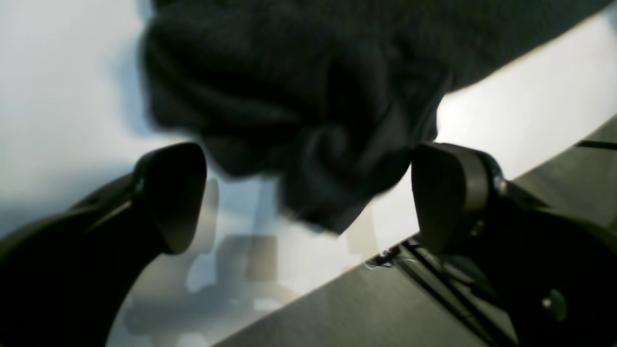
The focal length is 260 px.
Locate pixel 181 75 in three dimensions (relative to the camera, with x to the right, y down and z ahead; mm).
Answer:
(-68, -52, 135)

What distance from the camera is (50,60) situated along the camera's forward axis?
0.426ft

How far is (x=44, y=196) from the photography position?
0.139 metres

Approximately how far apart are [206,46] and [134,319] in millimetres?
171

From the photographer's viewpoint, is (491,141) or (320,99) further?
(491,141)

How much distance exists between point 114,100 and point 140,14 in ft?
0.153

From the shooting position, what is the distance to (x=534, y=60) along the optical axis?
0.192 meters

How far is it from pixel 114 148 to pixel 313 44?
0.395 ft

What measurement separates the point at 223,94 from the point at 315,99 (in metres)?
0.050

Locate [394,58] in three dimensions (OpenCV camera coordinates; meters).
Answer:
(0.051, -0.074, 0.164)

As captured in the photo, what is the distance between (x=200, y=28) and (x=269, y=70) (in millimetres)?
37

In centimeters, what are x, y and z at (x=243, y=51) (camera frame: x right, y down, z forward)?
(-3.6, -6.3, 13.2)

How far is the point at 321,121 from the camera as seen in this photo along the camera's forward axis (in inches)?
5.51

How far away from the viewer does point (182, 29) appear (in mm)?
126

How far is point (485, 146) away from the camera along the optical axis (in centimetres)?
19.7

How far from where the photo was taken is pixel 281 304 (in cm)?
18.1

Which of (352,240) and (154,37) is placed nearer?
(154,37)

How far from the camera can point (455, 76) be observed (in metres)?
0.180

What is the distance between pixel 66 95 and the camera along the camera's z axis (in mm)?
133

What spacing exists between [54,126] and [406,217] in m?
0.216
